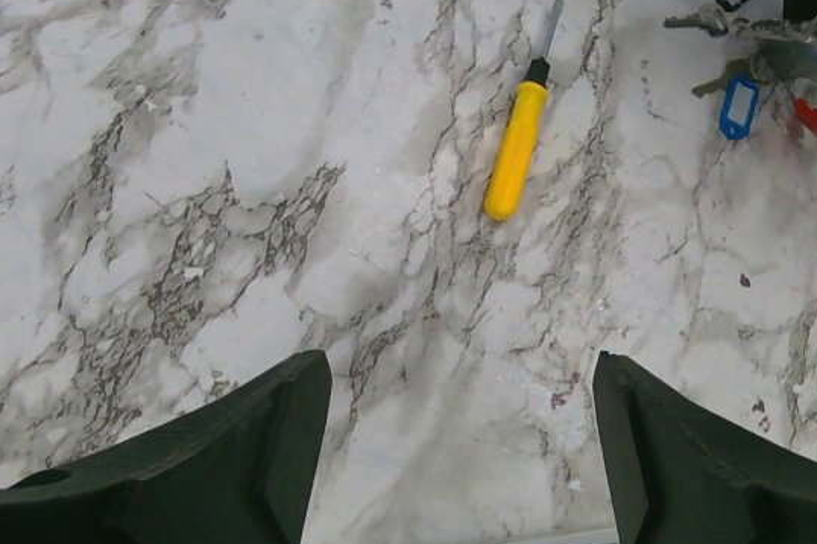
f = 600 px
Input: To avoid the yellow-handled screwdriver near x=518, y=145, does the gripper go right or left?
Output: Left.
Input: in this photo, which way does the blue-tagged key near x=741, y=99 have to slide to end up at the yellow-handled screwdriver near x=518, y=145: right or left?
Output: Left.
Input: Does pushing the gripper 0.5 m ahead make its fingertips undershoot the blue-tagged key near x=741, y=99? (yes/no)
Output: No.
